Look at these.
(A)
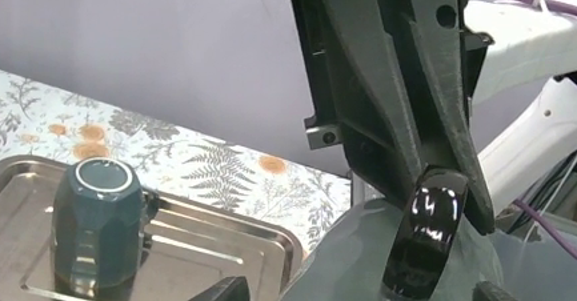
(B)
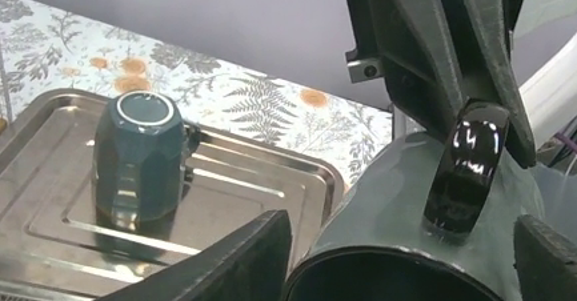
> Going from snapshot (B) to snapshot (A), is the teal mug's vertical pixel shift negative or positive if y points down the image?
positive
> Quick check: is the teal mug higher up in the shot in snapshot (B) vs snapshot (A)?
yes
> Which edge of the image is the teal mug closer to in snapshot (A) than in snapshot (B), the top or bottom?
bottom
